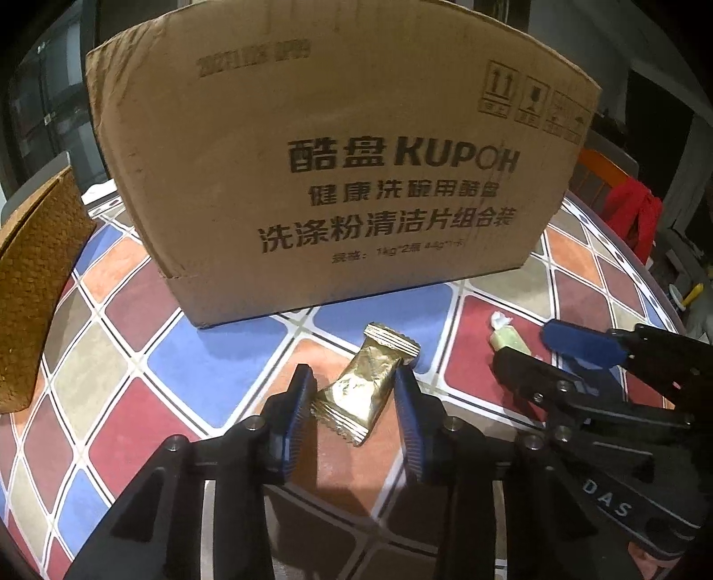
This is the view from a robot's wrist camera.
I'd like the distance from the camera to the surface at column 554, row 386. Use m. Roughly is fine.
Around 0.08 meters.
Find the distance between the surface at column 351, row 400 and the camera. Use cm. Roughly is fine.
Around 11 centimeters.
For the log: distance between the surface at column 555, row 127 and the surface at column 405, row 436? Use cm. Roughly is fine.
Around 16 centimeters.
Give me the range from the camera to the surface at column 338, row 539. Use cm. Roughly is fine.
Around 8 centimeters.
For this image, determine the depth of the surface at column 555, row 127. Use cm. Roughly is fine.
Around 8 centimeters.
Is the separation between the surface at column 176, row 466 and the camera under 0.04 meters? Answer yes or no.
No.
